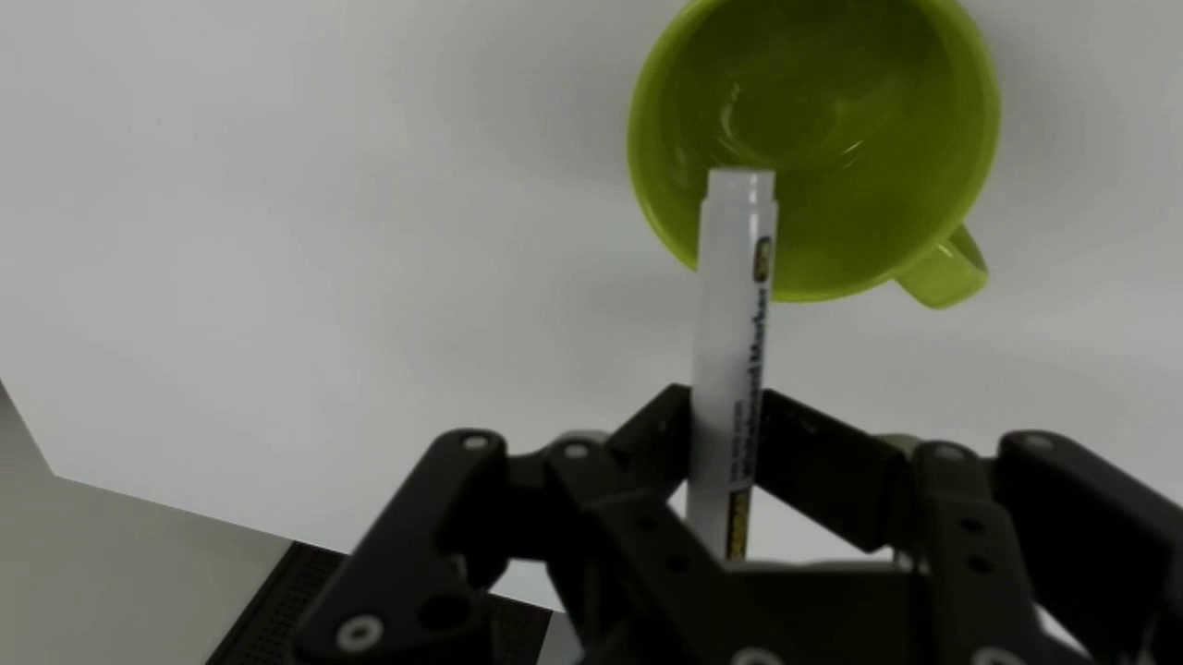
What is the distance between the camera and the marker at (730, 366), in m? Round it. About 0.14 m
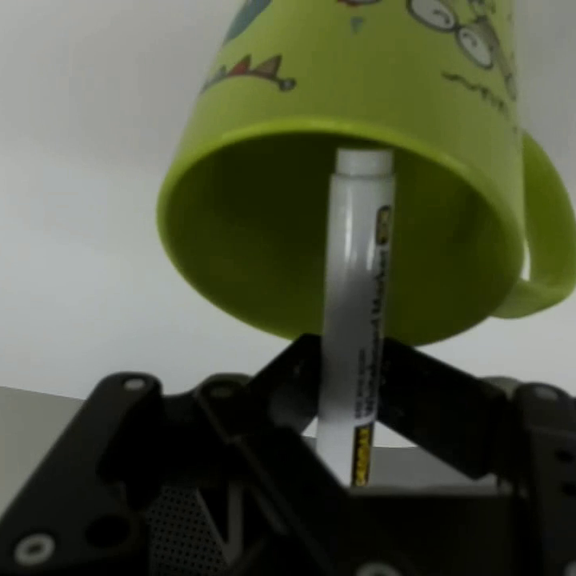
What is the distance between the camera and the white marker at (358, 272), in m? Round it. About 0.13 m
